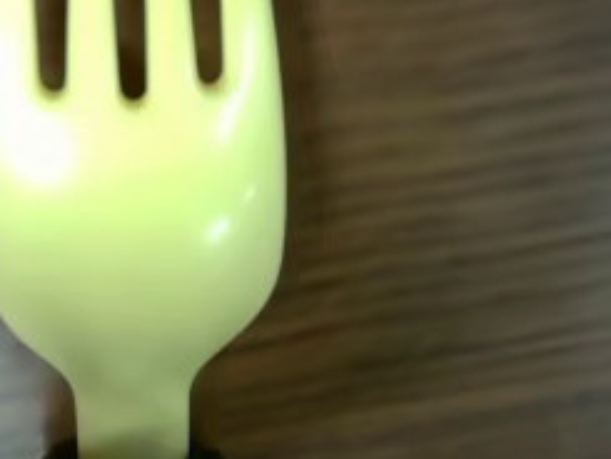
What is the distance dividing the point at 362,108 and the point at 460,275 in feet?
0.076

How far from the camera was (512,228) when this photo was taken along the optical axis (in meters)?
0.089

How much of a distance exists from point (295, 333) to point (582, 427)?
0.131 feet

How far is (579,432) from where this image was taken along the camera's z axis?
10.7 centimetres

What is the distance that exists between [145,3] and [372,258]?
0.036 metres

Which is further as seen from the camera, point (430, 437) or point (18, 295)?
point (430, 437)

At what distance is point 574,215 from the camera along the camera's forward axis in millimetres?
90

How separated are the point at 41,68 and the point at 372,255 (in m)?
0.039

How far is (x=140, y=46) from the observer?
0.226 ft

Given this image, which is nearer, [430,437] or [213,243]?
[213,243]

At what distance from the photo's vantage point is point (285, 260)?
0.277ft

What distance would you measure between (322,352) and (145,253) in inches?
1.07

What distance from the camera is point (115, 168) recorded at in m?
0.069

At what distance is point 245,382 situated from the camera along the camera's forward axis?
3.61 inches

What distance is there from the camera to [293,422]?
0.316 ft

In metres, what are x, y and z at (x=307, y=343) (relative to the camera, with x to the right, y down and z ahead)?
(0.000, 0.012, 0.091)

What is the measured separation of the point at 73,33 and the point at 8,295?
26mm

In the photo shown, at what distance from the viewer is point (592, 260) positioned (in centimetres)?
9.3

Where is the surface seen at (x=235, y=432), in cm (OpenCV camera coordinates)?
(-0.8, 2.4, 9.5)

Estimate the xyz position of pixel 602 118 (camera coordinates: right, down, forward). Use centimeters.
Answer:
(2.8, -1.1, 8.4)
